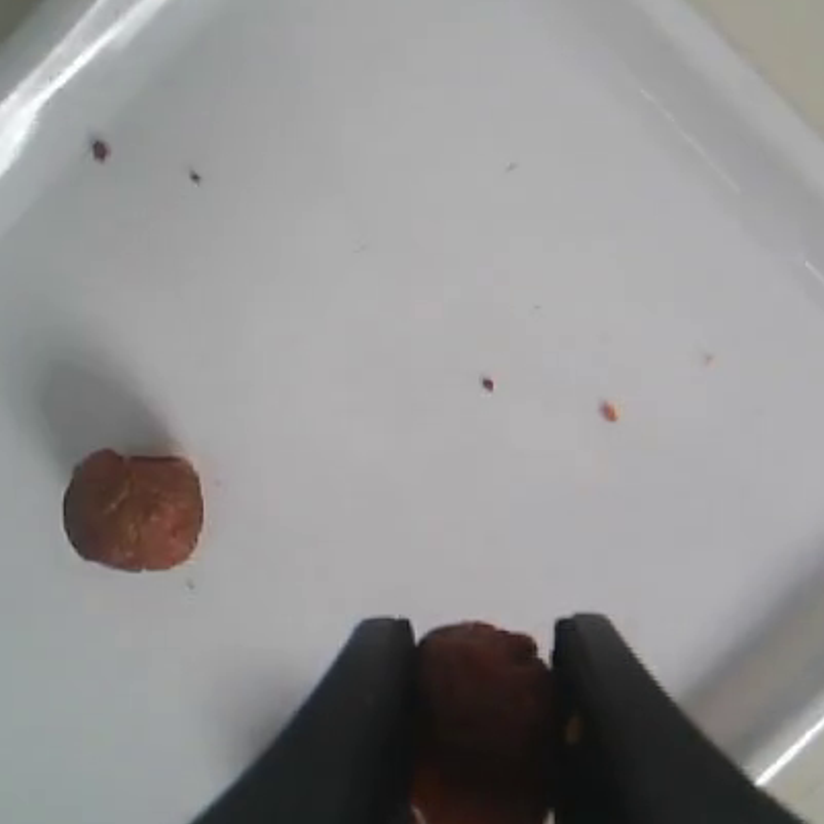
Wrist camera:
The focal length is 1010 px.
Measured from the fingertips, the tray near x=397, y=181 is 11 cm away.
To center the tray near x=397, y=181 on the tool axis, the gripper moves 1 cm to the left and 5 cm up.
